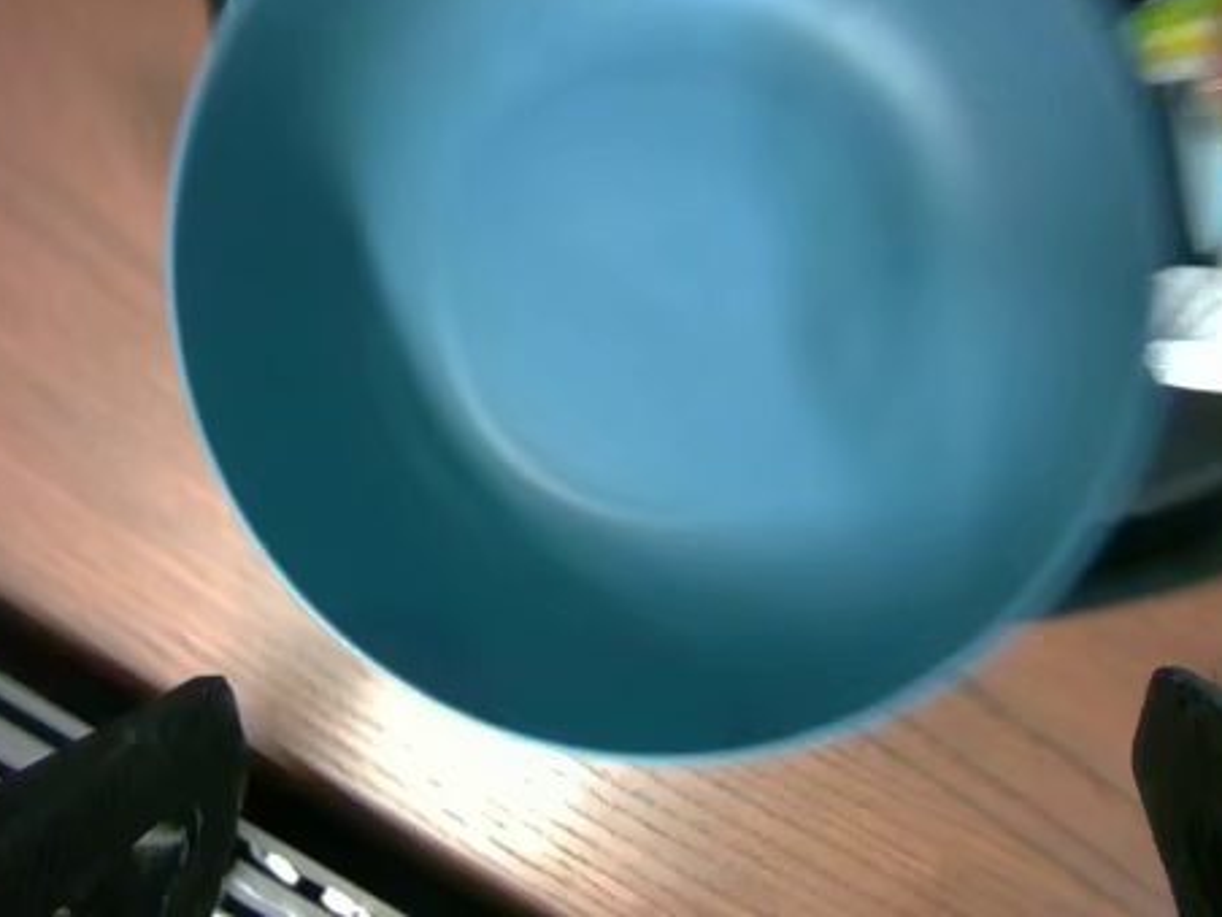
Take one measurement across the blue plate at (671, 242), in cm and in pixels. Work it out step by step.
True size ≈ 20.0 cm
Edges: (179, 351), (1139, 351)
Apparent size = 1139 - 179 = 960 px
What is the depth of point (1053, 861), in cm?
25.3
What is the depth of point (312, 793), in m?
0.274
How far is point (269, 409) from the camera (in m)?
0.199
